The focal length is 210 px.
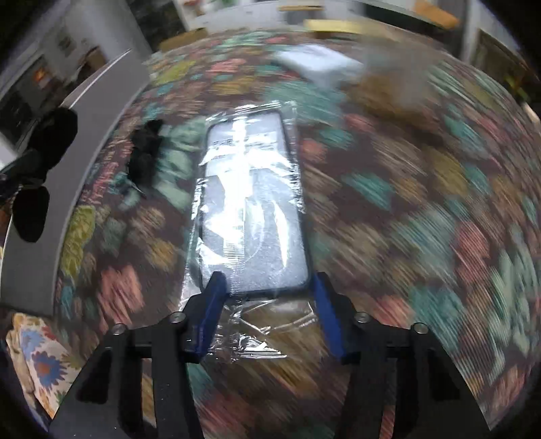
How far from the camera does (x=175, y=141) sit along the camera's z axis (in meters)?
0.19

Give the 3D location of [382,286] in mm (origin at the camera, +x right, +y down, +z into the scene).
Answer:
(70, 38, 110)

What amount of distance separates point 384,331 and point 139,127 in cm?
32.9

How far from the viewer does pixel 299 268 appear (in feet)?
0.39

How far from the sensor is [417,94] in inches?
4.66

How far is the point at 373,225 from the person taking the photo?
126 millimetres

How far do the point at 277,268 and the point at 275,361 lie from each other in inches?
2.24

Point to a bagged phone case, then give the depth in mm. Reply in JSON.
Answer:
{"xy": [254, 203], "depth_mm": 142}

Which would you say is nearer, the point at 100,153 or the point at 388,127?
the point at 388,127

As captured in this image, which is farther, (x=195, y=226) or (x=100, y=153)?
(x=100, y=153)

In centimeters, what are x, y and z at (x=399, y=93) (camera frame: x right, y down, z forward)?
(11.8, -11.7, 13.1)

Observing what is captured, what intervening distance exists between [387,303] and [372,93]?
0.19m

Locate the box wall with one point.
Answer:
[85,142]

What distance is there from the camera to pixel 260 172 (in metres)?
0.15

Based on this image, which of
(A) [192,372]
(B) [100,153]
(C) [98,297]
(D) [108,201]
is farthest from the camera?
(B) [100,153]

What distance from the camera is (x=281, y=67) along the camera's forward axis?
0.23 meters

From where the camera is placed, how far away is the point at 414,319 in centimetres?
9.6

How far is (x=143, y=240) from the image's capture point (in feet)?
0.50

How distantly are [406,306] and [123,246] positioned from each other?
0.728 feet
